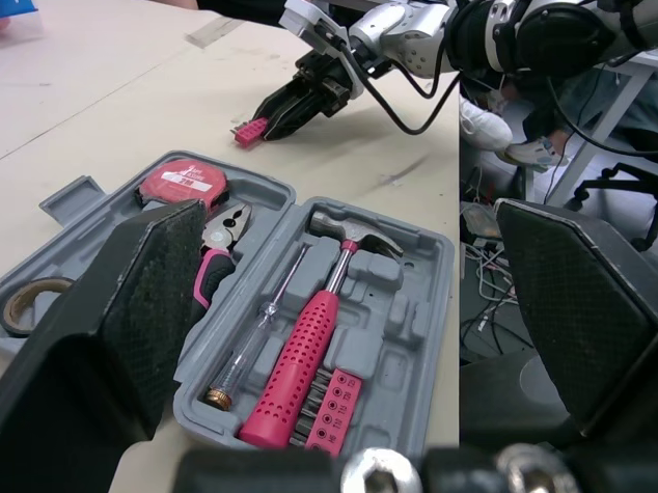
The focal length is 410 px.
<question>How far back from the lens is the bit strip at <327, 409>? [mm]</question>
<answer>Approximately 207 millimeters</answer>
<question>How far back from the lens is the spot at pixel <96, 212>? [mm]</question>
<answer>Approximately 283 millimeters</answer>
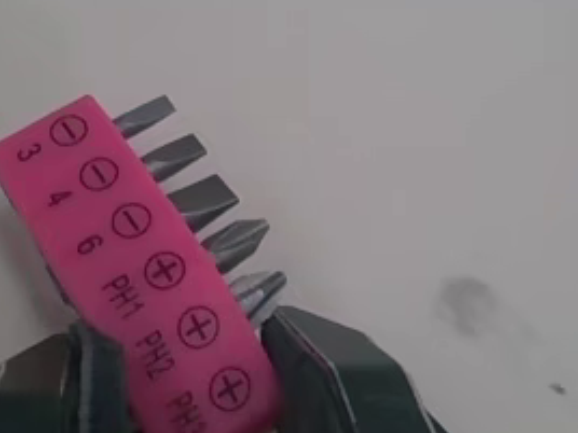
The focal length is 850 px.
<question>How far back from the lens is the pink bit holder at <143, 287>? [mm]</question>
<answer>Approximately 95 millimeters</answer>
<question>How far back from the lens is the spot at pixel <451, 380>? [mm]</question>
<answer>Approximately 106 millimeters</answer>
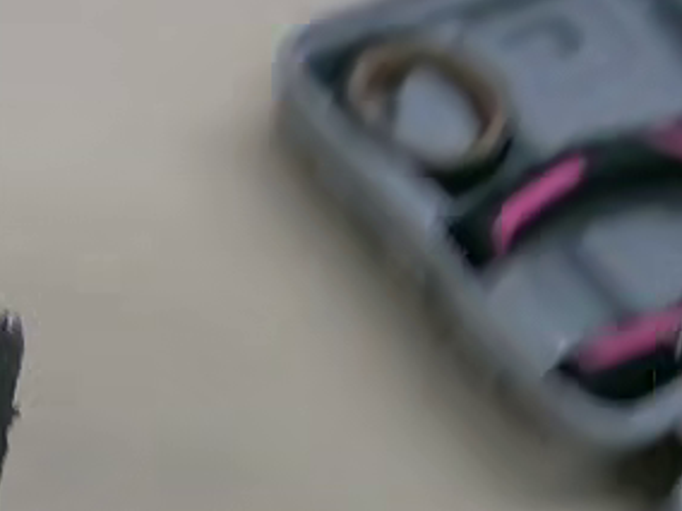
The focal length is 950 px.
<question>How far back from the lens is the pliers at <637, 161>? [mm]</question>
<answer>Approximately 231 millimeters</answer>
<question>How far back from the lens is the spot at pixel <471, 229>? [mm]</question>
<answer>Approximately 209 millimeters</answer>
